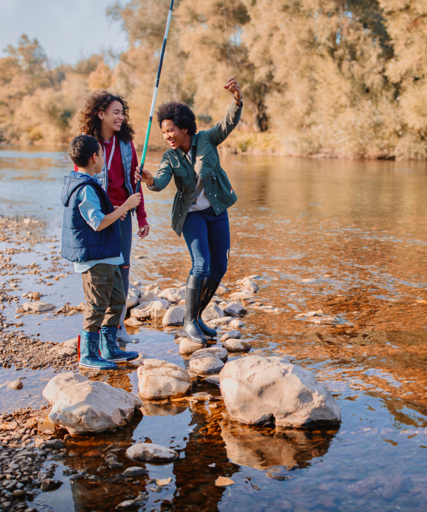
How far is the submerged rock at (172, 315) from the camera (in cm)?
465.2
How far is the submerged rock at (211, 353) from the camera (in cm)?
381.6
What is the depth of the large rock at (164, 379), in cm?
324.4
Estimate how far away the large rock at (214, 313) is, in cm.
473.8
